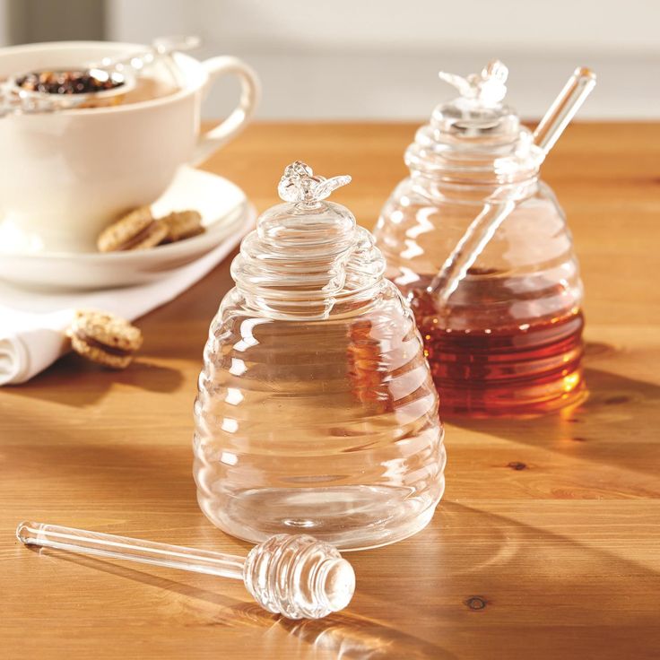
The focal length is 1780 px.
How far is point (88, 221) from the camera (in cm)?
94.8
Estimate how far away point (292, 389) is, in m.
0.637
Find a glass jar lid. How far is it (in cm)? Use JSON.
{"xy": [307, 252], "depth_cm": 63.4}
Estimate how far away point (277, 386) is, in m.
0.639
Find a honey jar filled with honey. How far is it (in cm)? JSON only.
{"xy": [488, 252], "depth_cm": 74.7}
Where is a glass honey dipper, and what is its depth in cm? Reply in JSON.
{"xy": [261, 570], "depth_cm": 60.3}
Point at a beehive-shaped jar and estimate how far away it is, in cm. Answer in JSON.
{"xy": [315, 386], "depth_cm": 63.6}
